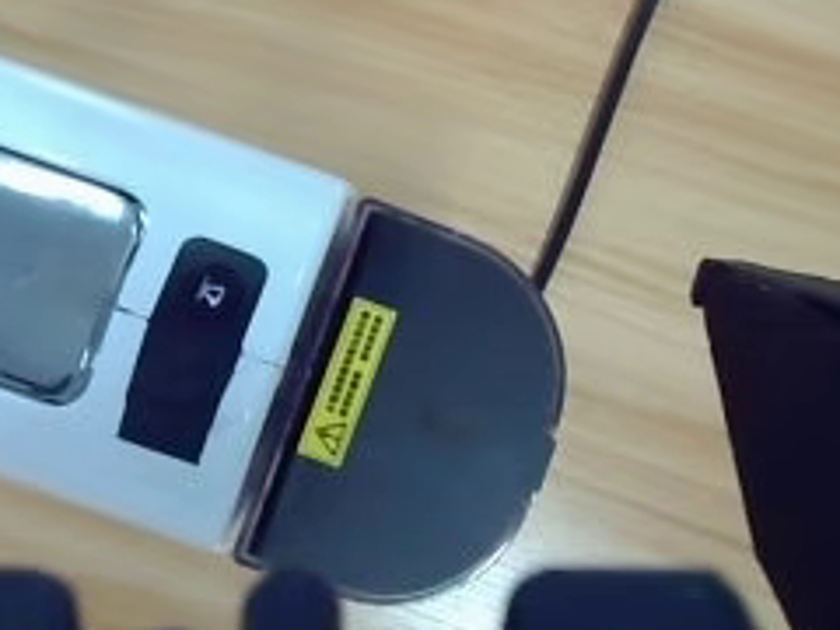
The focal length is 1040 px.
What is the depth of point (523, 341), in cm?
27.6
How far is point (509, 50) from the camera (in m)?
0.45
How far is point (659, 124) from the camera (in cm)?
44.5
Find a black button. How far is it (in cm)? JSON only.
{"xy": [187, 358], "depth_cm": 22.5}
